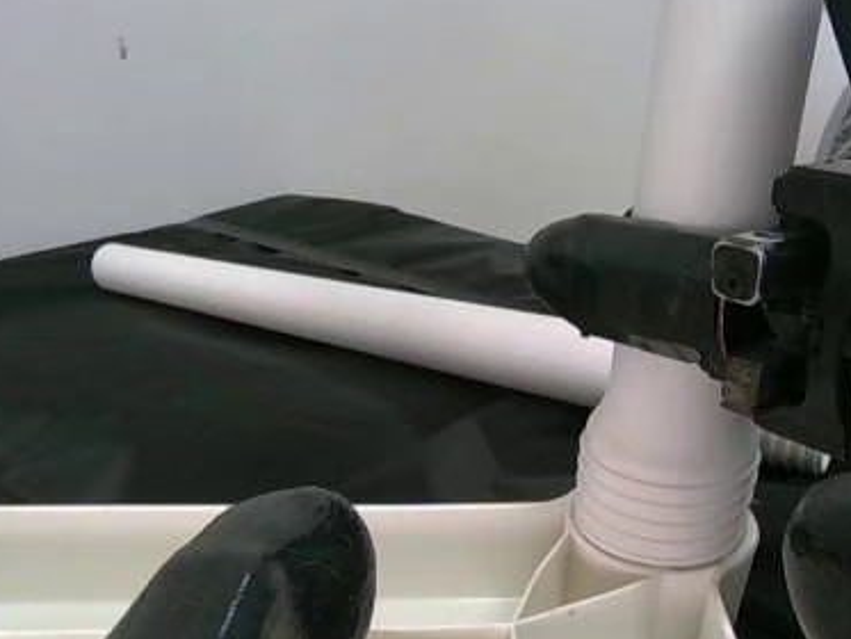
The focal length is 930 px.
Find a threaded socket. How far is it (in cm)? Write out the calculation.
Position in the image: (667, 496)
Opposite edges: (581, 452), (755, 474)
Size in pixels = sqrt((755 - 581)**2 + (474 - 452)**2) = 175 px
True size ~ 4.4 cm
Depth = focal length * true size / size in pixels = 930 * 4.4 / 175 = 23.4 cm
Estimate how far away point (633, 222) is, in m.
0.188
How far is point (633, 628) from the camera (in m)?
0.241
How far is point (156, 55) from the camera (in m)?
0.594
